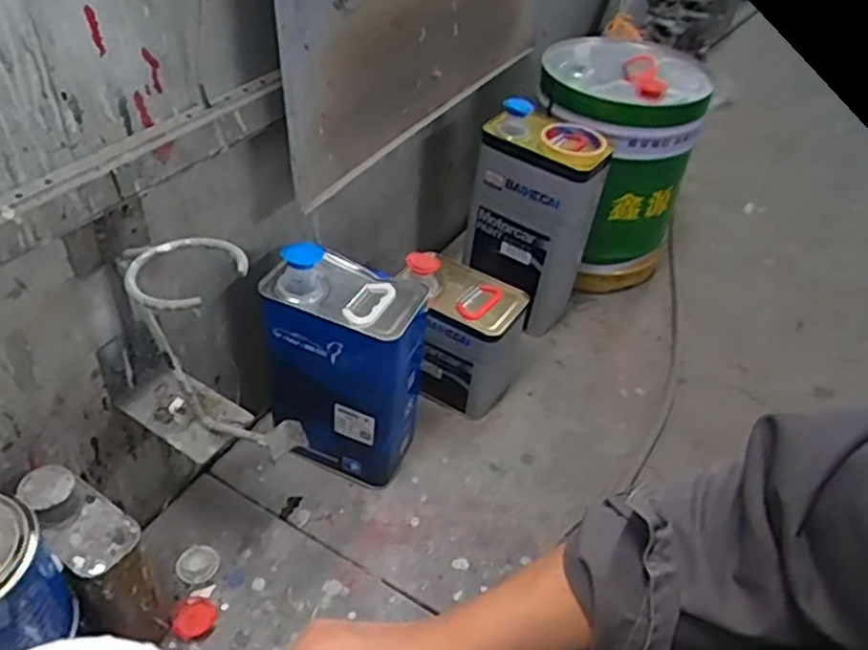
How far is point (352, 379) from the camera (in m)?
0.794
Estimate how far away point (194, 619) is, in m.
0.745
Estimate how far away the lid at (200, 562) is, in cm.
79.7
